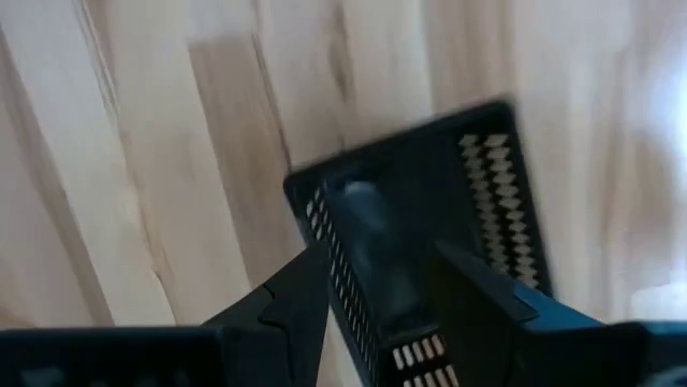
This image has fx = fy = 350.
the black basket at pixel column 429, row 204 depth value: 0.224 m
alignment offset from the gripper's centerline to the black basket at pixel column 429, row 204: 0.040 m to the right, 0.029 m down
